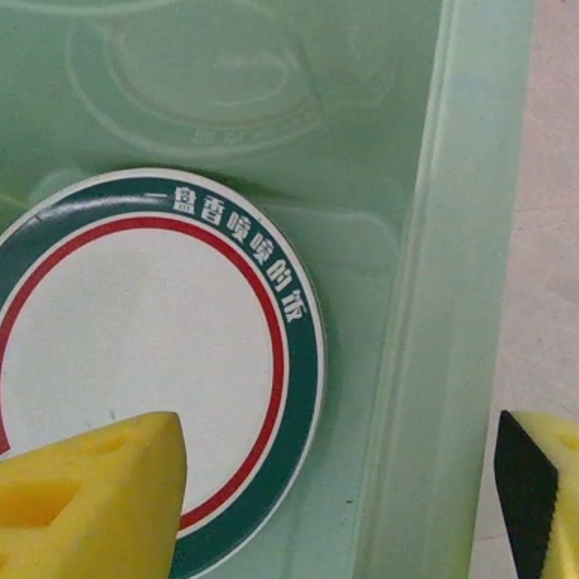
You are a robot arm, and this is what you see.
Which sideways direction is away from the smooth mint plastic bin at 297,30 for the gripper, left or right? right
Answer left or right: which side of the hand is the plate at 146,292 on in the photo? left
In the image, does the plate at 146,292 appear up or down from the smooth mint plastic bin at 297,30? down
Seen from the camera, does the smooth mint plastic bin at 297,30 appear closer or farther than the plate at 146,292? closer
